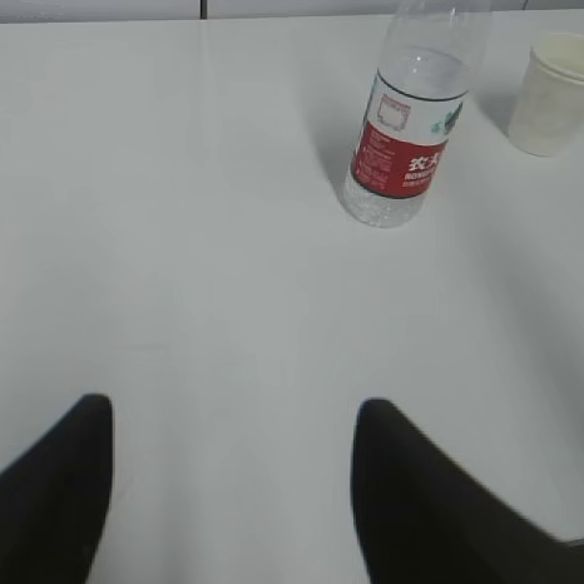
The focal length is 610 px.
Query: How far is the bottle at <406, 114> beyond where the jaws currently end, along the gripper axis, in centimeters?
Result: 33.5 centimeters.
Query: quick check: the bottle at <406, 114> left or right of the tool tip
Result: Right.
